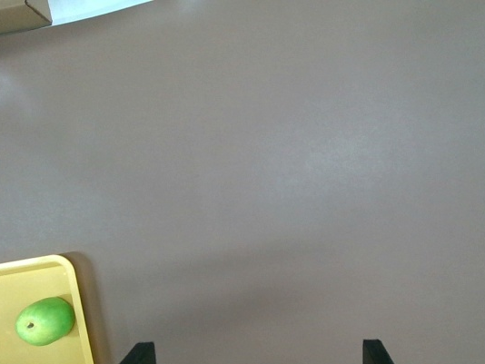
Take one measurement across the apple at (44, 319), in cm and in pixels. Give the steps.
Real size ≈ 7.5 cm
Edges: (35, 302), (55, 341)
Size in pixels = √((55 - 35)² + (341 - 302)²) = 44 px
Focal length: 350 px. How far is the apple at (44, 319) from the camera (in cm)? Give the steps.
Distance = focal length · real size / size in pixels = 350 · 7.5 / 44 = 59.7 cm
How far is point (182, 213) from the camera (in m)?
0.640
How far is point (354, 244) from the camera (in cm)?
63.2
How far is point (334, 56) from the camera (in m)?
0.614
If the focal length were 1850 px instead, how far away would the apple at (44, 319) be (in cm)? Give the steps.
Distance = focal length · real size / size in pixels = 1850 · 7.5 / 44 = 315.3 cm
